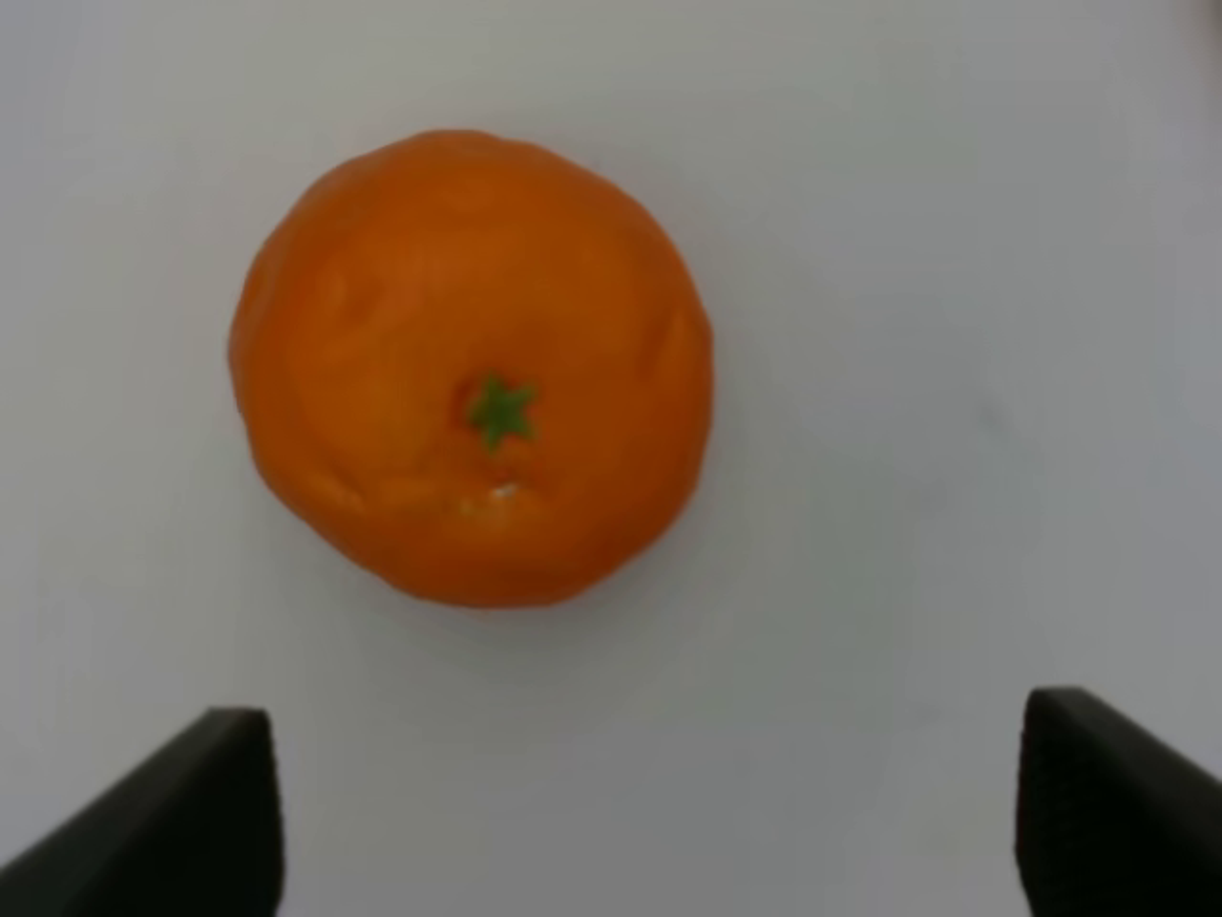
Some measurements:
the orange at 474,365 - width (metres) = 0.069
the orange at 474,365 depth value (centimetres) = 15.1
